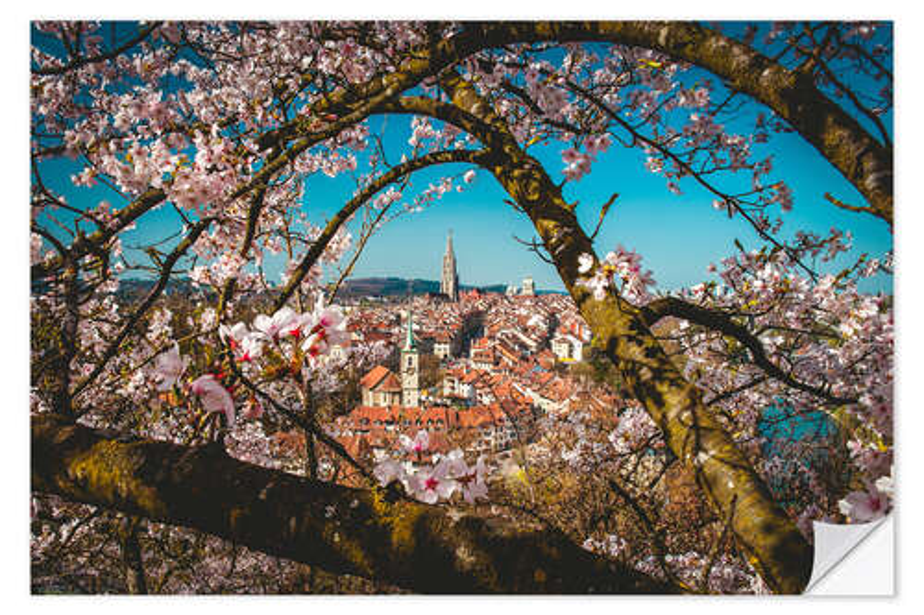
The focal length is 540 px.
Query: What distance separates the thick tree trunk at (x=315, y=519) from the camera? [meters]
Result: Around 1.068 m
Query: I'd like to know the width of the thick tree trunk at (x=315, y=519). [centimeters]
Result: Around 14.7 cm
